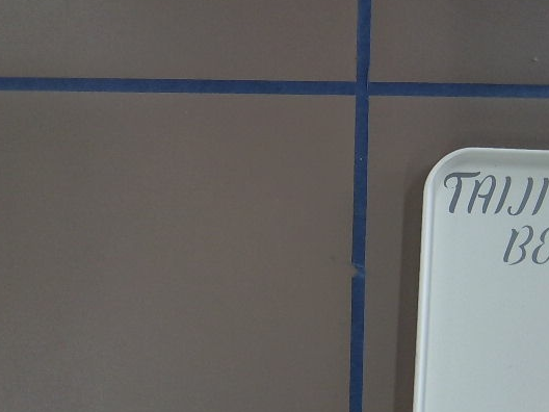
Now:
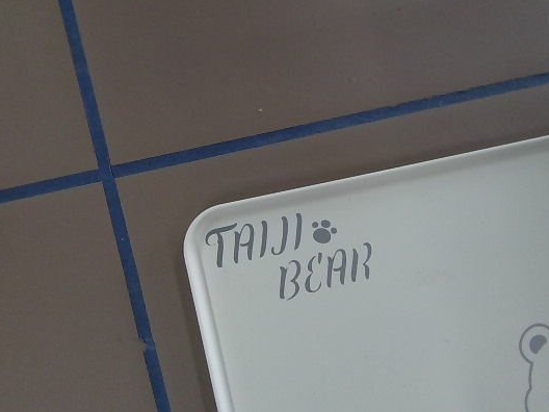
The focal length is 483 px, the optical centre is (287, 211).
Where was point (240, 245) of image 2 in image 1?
[478, 195]
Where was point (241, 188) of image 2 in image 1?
[493, 137]
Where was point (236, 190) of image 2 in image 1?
[487, 138]
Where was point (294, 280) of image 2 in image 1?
[523, 246]
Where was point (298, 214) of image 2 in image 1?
[546, 179]
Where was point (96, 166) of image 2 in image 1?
[353, 79]
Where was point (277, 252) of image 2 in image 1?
[513, 212]
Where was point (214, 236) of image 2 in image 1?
[454, 180]
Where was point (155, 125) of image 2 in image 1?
[423, 50]
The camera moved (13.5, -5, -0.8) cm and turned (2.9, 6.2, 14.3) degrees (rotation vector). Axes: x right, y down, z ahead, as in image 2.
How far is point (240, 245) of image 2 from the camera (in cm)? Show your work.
In image 1: (478, 195)
Lens distortion: small
Corrected for the turn = (478, 195) rotated by (-2.9, -6.2, -14.3) degrees = (414, 181)
Parallax in x = 414 - 240 = 174 px
Pixels from centre = 414 - 287 = 127 px
Depth = (focal length · move right - pixels from centre · move ahead) / parallax = (483 · 13.5 - 127 · (-0.8)) / 174 = (6520.5 - (-101.6)) / 174 = 6622.1 / 174 = 38.1 cm
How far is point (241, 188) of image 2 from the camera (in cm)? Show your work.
In image 1: (493, 137)
Lens distortion: small
Corrected for the turn = (493, 137) rotated by (-2.9, -6.2, -14.3) degrees = (413, 124)
Parallax in x = 413 - 241 = 172 px
Pixels from centre = 413 - 287 = 126 px
Depth = (focal length · move right - pixels from centre · move ahead) / parallax = (483 · 13.5 - 126 · (-0.8)) / 172 = (6520.5 - (-100.8)) / 172 = 6621.3 / 172 = 38.5 cm
